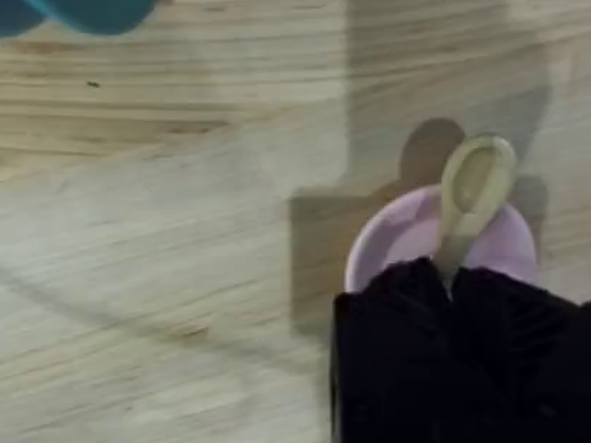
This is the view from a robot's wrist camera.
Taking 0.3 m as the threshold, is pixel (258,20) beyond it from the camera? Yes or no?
no
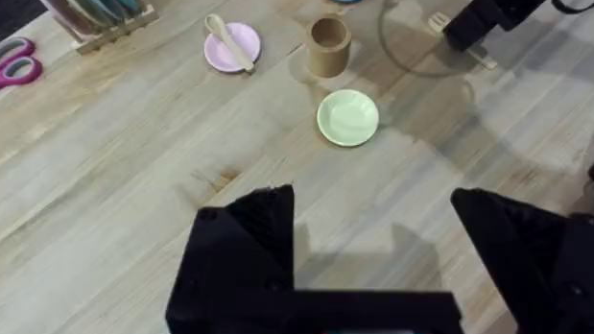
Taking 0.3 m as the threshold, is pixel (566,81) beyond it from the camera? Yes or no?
yes
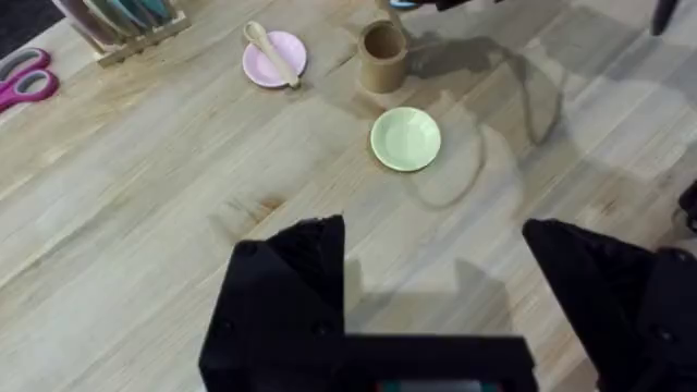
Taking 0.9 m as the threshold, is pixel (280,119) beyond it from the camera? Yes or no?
no
